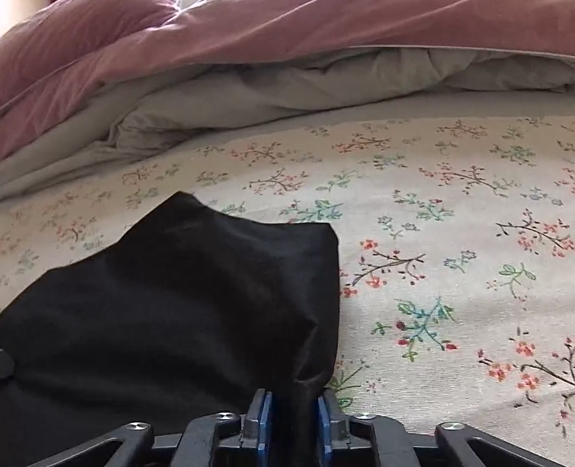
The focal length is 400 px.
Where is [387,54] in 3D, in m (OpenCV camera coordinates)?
(0.117, -0.222, 0.449)

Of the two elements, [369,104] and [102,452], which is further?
[369,104]

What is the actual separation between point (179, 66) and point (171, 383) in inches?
16.99

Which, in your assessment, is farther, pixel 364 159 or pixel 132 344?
pixel 364 159

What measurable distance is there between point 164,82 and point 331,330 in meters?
0.47

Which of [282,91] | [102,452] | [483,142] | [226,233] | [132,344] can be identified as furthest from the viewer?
[282,91]

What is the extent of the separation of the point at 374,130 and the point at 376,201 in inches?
6.05

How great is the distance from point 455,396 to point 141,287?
159 millimetres

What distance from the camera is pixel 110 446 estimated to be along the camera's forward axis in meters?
0.07

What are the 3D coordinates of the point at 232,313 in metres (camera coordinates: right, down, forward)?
(-0.023, 0.033, 0.166)

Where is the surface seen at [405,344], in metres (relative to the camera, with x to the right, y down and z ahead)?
(0.054, 0.050, 0.176)

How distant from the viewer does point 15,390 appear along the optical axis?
0.536ft

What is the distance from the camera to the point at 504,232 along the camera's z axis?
229 mm

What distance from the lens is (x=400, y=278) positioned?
0.21m

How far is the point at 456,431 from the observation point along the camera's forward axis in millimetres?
79

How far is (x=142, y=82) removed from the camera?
504 millimetres

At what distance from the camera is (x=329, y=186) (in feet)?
1.04

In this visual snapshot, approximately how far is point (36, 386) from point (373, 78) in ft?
1.49

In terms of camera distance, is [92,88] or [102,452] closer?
[102,452]

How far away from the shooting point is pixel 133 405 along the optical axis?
0.15 metres

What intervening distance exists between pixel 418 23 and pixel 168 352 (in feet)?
1.46

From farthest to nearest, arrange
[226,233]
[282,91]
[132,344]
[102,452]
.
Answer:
[282,91], [226,233], [132,344], [102,452]

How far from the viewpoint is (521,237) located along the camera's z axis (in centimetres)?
22.2
